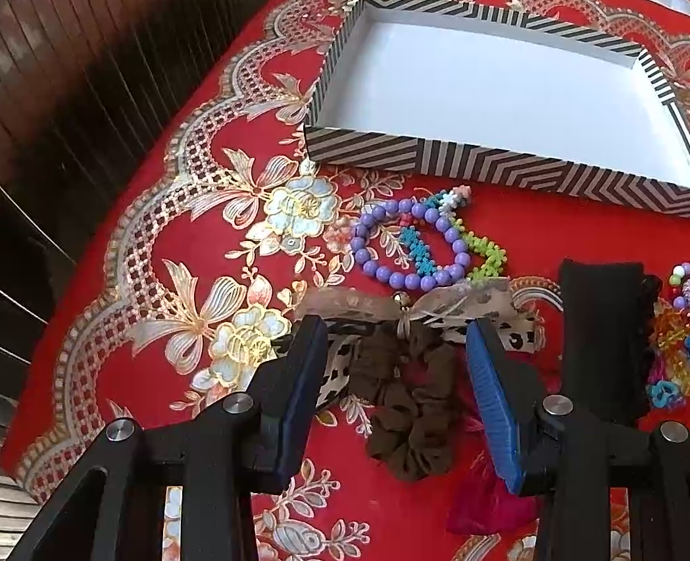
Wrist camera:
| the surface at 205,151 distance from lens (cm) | 30.4 |
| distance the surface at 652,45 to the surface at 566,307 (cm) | 43.4 |
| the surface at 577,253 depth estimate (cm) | 24.0 |
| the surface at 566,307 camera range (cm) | 20.2 |
